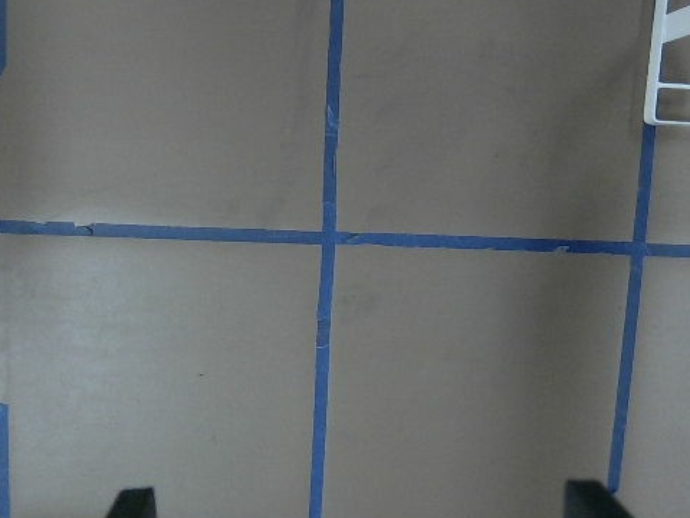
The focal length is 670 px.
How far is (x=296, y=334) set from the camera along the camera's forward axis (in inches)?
20.16

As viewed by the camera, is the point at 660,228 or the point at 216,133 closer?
the point at 216,133

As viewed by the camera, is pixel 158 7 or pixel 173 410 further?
pixel 173 410

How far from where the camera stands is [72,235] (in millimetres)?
489

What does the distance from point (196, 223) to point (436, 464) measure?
0.871 ft

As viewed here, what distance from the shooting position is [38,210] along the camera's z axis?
485 mm

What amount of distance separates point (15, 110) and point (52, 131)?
31mm

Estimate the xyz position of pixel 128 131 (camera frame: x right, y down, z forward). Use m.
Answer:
(-0.159, -0.094, 0.483)

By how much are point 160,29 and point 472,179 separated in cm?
25.4

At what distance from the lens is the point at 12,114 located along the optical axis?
1.558 ft

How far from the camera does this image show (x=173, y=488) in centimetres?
51.9

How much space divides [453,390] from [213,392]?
0.187m

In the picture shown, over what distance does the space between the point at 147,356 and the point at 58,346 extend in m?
0.068

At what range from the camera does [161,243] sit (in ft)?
1.625

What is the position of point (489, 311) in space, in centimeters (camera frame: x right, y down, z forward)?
(11.1, 4.0, 52.1)

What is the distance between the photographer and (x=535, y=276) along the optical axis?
52.1 cm

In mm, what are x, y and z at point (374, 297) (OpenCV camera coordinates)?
(22, 29, 513)

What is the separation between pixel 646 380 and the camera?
1.767 feet

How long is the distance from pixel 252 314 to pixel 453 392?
0.168 metres

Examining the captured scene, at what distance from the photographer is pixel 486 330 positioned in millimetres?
523

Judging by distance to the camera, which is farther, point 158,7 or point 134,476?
point 134,476
